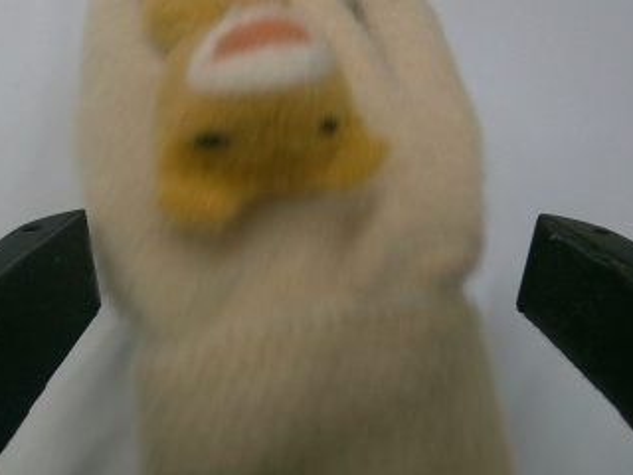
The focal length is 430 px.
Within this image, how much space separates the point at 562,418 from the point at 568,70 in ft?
0.400

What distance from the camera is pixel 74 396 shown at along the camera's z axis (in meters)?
0.109

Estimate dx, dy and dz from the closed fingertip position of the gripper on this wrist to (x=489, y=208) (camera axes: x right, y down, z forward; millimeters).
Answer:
(58, -4, 32)

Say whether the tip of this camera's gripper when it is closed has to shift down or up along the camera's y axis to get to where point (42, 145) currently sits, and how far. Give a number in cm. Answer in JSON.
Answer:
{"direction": "up", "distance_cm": 2.5}

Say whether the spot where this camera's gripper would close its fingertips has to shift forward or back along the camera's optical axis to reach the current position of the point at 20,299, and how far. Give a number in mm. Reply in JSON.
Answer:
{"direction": "back", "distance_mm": 47}

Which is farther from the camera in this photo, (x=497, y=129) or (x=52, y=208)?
(x=497, y=129)

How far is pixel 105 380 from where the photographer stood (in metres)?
0.107

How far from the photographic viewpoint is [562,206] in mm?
147

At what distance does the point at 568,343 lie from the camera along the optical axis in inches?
2.95

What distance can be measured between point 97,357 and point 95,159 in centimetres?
5.5

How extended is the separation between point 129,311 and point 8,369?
4.3 cm

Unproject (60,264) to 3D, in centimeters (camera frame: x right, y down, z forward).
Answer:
(-4.4, 0.5, 7.0)

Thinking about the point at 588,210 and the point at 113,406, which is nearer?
the point at 113,406

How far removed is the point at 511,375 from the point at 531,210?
53 millimetres

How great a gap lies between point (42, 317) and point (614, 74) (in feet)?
0.653

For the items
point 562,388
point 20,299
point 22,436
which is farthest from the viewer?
point 562,388

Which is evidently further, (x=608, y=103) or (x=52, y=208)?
(x=608, y=103)

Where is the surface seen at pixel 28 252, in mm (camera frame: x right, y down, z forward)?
(-45, 2, 63)

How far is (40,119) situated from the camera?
13.3 cm

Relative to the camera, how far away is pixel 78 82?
13.6 centimetres

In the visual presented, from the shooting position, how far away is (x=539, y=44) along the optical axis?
0.168 meters

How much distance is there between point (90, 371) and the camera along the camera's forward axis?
0.108 meters

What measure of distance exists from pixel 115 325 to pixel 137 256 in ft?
0.059

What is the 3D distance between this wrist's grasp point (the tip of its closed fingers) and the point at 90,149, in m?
0.066

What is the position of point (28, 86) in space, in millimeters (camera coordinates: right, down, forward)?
(-97, -51, 137)

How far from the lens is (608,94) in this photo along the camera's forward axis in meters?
0.165

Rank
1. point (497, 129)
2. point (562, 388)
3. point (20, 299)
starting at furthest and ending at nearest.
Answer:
point (497, 129) → point (562, 388) → point (20, 299)
